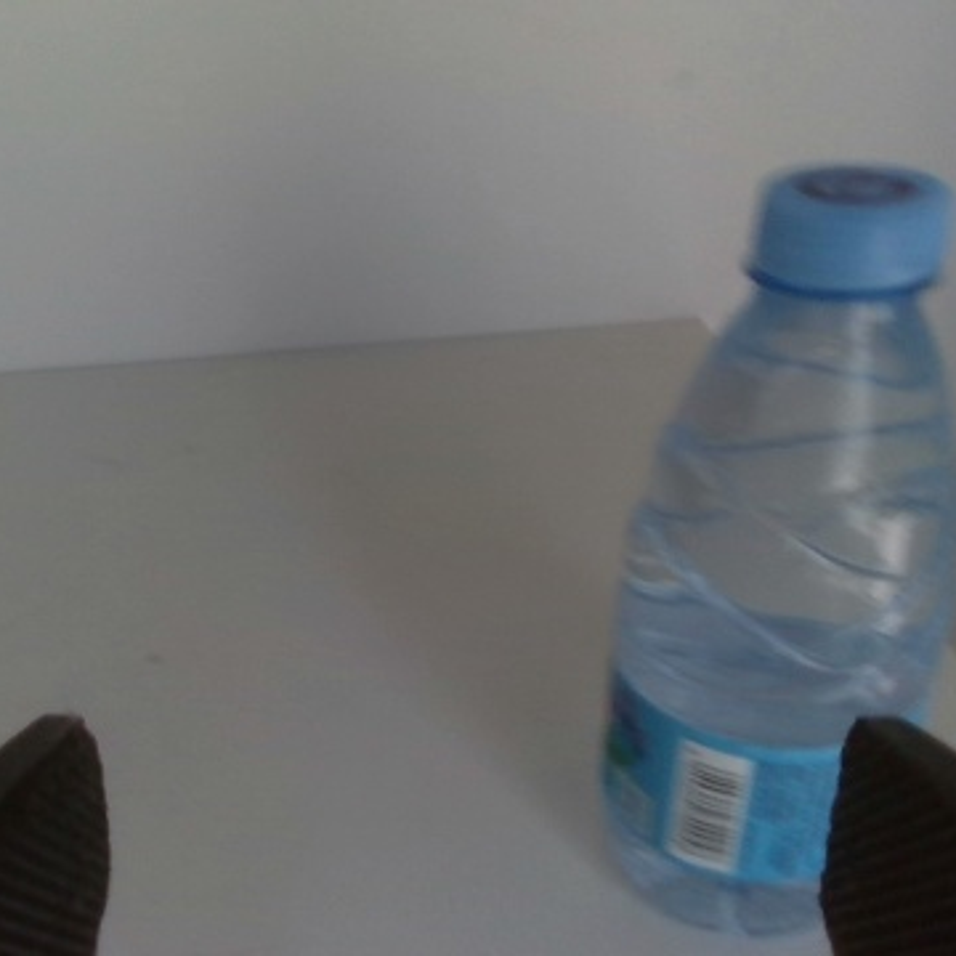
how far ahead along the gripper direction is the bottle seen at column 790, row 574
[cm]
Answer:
11 cm
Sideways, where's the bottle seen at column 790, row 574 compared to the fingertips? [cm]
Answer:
7 cm to the right
